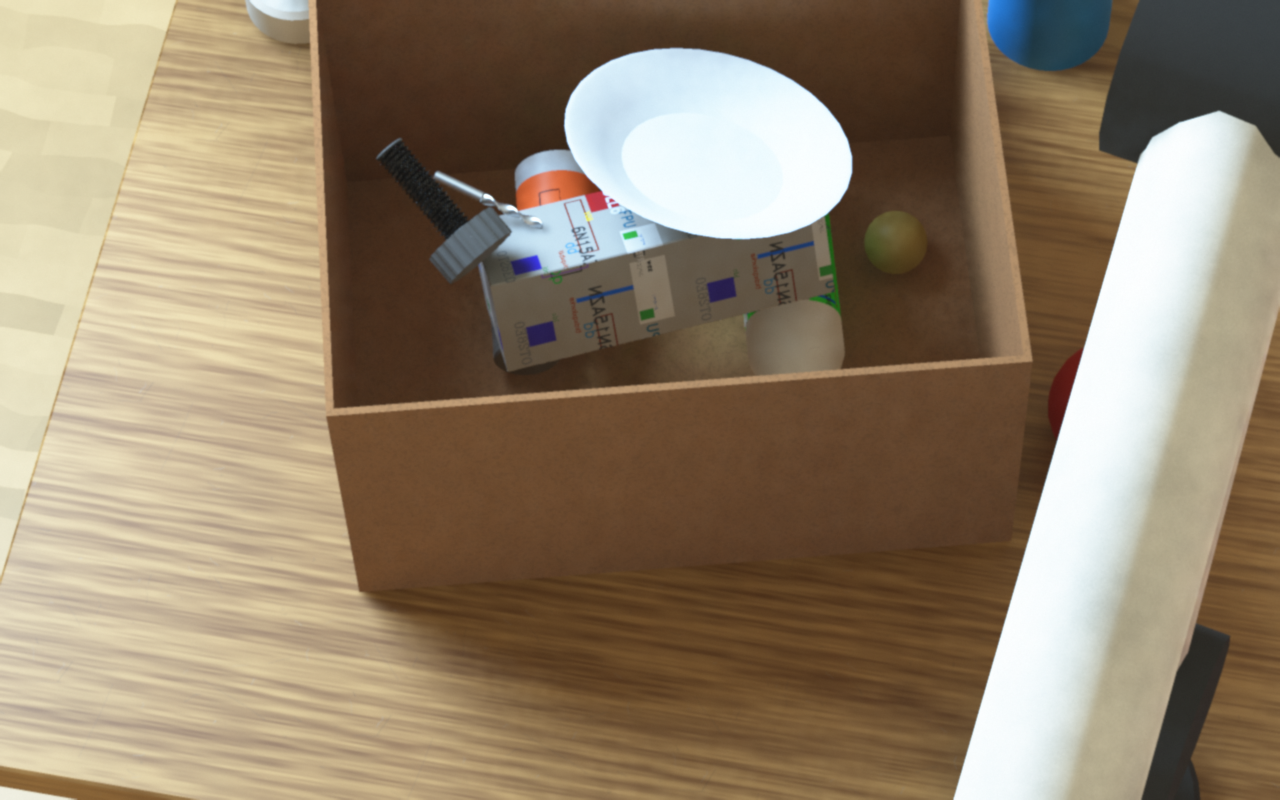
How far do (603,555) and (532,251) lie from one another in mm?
193

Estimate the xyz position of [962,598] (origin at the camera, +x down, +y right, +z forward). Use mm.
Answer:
(121, 196, 2472)

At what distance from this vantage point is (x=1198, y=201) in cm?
182.9

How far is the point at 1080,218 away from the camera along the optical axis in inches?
102.49

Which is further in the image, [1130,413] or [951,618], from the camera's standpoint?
[951,618]

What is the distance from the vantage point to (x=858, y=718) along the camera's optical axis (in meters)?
2.43

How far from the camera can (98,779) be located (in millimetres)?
2427

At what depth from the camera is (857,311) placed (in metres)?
2.57

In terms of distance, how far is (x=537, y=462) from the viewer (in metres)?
2.36

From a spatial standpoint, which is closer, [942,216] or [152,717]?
[152,717]

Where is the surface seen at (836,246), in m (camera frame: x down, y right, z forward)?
(-0.098, 0.125, 2.594)

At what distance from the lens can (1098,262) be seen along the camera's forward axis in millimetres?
2587

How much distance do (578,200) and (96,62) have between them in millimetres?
1136

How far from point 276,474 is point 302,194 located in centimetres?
20.6

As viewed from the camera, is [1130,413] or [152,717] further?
[152,717]

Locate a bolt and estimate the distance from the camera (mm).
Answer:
(456, 230), 2390 mm

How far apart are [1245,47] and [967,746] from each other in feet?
2.28

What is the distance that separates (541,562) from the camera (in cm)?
246.8
